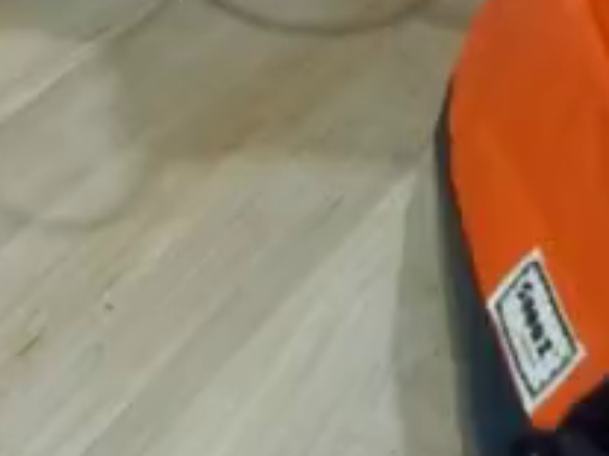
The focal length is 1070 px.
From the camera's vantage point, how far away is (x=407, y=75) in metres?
0.413

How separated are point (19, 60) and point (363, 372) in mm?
200

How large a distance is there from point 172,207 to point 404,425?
11.8 centimetres

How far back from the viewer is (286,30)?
1.434ft

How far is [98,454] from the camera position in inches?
12.19

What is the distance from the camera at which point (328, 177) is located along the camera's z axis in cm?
37.8

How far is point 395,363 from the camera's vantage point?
0.321 m

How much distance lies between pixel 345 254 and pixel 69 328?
8.8 cm

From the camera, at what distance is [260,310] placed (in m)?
0.340

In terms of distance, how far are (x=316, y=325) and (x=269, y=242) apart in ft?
0.129

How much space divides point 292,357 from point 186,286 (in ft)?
0.149

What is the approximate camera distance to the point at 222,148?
392 mm

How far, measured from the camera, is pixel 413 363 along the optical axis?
0.320 m

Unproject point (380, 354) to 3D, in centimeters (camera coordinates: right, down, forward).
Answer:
(2.3, 3.8, 32.4)

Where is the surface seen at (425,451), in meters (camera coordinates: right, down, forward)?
(0.034, 0.063, 0.299)

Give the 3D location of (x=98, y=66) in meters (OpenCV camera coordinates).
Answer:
(-0.076, -0.061, 0.431)

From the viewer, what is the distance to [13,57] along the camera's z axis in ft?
1.435

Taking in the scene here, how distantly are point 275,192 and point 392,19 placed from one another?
10.6 cm
